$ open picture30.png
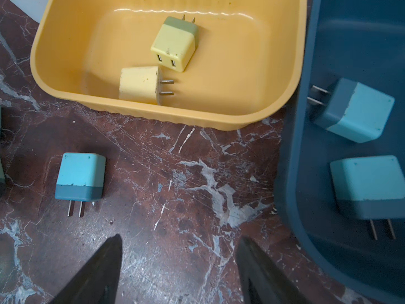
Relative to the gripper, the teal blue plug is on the left.
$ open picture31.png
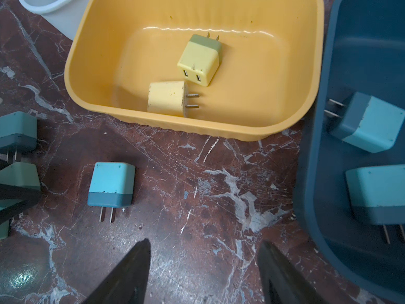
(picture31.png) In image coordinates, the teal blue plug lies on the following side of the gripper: left.
